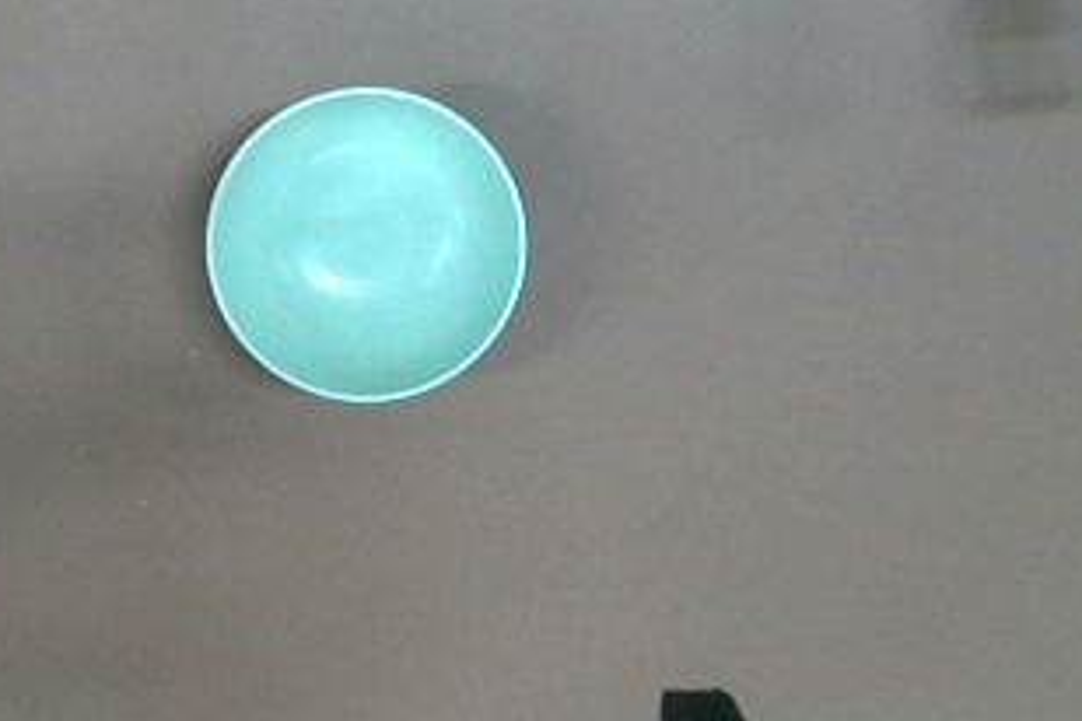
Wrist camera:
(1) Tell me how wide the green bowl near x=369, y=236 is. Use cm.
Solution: 14.1cm
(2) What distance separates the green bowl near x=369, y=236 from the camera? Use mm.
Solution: 622mm
